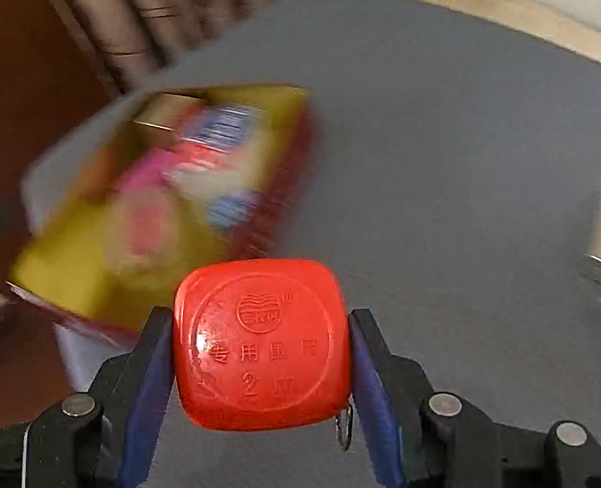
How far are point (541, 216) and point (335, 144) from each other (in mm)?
185

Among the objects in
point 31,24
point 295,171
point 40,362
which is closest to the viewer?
point 295,171

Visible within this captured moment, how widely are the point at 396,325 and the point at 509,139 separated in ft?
0.634

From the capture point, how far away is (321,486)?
0.735 feet

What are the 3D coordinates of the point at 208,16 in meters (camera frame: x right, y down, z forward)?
(-0.191, -0.489, 0.859)

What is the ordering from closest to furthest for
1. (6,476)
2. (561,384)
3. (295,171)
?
1. (6,476)
2. (561,384)
3. (295,171)

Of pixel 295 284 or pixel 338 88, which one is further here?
pixel 338 88

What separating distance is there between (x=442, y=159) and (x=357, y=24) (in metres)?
0.270

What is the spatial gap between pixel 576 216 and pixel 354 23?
373 millimetres

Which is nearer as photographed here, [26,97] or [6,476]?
[6,476]

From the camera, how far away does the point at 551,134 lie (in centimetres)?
33.5

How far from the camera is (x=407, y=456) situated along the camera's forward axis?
72 mm

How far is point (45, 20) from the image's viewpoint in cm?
76.6

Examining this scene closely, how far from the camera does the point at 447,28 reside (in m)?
0.464

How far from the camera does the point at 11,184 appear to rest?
0.932 meters

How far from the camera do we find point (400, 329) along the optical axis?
0.271 metres

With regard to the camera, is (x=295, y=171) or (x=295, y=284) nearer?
(x=295, y=284)

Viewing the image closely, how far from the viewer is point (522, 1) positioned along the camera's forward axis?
0.473 m

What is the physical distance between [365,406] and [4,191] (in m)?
1.133

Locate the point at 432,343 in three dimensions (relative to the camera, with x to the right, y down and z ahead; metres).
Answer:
(0.080, 0.061, 0.259)

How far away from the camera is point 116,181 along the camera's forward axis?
1.270ft

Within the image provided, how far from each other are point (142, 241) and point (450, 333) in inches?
9.40

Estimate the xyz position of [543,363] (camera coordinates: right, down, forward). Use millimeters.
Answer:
(145, 72, 230)
